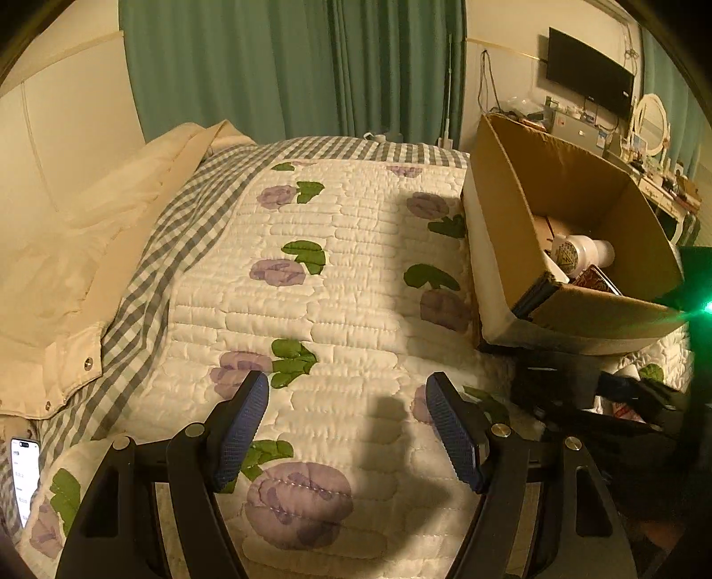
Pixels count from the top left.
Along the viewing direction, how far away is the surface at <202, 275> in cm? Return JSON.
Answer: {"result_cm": 21.4}
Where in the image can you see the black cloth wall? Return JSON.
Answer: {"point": null}
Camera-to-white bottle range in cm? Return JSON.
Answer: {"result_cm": 18.4}
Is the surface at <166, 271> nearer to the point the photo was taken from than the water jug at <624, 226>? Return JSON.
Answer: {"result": null}
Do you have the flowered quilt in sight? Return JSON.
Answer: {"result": true}
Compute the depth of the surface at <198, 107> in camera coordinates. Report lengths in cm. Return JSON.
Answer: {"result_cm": 73.3}
